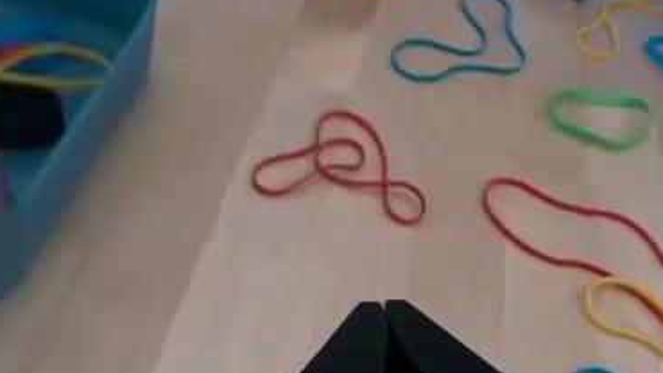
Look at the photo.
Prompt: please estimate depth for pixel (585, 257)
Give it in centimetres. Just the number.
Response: 29.9

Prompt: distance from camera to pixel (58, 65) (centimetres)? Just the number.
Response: 30.7

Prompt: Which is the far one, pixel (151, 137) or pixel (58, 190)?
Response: pixel (151, 137)

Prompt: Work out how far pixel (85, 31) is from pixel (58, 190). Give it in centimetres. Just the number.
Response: 13.4

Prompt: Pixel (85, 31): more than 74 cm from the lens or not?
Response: no

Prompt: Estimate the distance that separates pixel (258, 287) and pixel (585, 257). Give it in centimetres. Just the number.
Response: 16.8

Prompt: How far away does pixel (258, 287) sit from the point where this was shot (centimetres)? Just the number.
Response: 25.4

